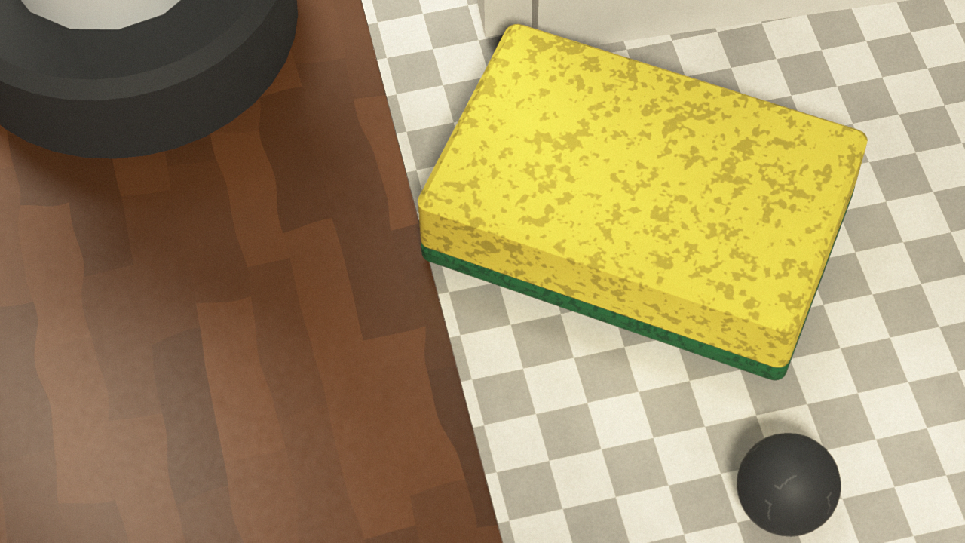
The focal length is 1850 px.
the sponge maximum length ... 104 millimetres
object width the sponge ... 71 millimetres
